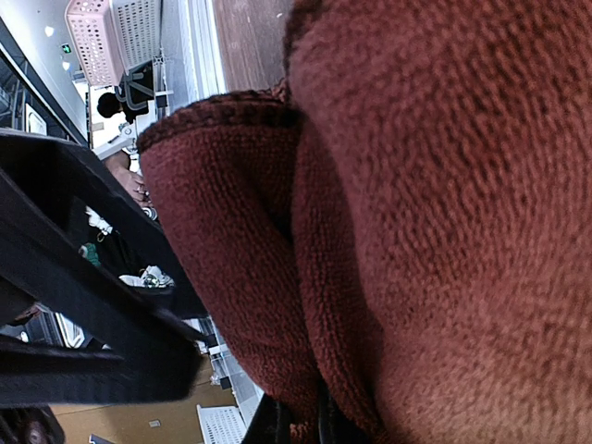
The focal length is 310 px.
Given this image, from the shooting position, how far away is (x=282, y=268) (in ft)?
0.226

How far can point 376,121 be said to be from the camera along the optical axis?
52 millimetres

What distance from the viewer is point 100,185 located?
90mm

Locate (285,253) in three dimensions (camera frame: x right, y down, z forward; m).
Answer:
(-0.003, 0.007, 0.069)

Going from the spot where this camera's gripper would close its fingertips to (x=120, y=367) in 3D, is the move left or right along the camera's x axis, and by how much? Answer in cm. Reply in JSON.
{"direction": "left", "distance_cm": 3.9}

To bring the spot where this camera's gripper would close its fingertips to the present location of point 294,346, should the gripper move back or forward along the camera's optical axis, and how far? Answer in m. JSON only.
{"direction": "back", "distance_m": 0.021}

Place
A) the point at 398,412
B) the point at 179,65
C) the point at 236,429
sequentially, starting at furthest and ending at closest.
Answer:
the point at 236,429, the point at 179,65, the point at 398,412

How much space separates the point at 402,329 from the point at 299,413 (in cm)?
3.6

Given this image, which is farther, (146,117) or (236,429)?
(146,117)

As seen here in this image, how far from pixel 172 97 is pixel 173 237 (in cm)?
49.1

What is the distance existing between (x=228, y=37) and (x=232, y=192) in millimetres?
121

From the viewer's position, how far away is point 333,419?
0.065 meters

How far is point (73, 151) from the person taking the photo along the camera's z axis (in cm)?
8.8

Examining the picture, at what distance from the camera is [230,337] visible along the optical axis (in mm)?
73

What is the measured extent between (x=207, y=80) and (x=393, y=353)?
20.8 cm

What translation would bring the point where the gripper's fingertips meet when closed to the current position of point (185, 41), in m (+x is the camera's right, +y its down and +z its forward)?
(-0.111, -0.225, 0.160)

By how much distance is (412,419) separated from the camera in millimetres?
60

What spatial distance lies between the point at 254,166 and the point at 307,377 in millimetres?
53

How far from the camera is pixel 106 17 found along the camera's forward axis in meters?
0.437

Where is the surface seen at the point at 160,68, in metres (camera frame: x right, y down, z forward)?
(-0.330, -0.356, 0.631)

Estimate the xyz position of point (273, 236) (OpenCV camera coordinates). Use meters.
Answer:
(-0.006, 0.004, 0.069)

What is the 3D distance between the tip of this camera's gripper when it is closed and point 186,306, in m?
0.047

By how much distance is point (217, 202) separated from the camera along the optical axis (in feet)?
0.217

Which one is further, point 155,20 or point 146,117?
point 146,117

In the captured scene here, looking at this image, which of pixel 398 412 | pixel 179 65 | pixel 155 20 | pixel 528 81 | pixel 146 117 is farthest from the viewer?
pixel 146 117

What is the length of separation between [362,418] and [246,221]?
0.058 metres

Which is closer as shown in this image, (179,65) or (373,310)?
(373,310)
